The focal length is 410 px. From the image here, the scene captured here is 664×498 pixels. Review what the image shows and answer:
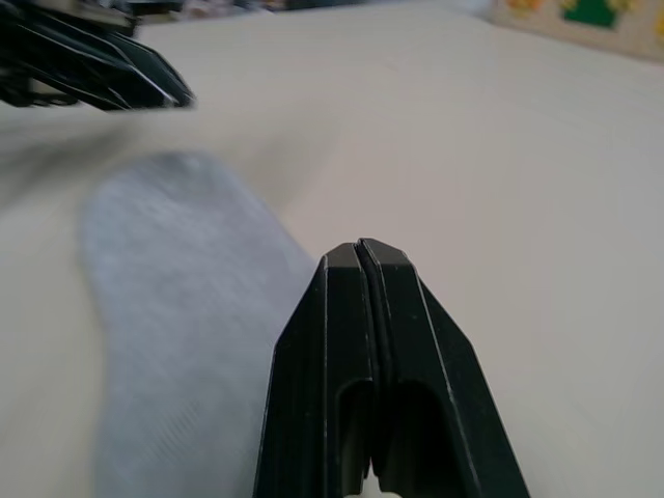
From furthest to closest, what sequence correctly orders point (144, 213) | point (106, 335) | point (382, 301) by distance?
point (144, 213) → point (106, 335) → point (382, 301)

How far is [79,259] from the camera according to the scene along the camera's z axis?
186mm

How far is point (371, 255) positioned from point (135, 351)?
0.106 metres

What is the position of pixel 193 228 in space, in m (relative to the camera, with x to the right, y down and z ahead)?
(-0.068, -0.008, 0.197)

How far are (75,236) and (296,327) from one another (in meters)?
0.182

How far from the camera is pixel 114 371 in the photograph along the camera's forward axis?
0.446ft

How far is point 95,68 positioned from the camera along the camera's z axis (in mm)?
159

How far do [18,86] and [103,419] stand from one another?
0.498 ft

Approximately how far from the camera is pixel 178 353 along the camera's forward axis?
0.459 ft

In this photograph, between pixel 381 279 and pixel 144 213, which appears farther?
pixel 144 213

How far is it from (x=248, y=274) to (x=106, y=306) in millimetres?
58

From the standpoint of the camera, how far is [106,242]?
194 millimetres

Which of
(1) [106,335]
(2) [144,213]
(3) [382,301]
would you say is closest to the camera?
(3) [382,301]

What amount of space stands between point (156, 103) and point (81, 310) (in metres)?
0.091

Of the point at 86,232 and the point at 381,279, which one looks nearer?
the point at 381,279

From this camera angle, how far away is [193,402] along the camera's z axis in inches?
4.89

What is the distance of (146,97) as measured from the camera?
6.60 inches

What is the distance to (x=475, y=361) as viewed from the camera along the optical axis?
2.46 inches

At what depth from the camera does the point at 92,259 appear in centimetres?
18.5

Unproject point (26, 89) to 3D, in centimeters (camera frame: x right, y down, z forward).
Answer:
(-13.8, -7.0, 17.9)

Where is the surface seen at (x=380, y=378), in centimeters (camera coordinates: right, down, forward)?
(0.7, 1.9, 6.0)

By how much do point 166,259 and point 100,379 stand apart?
61mm

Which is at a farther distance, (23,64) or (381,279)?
(23,64)
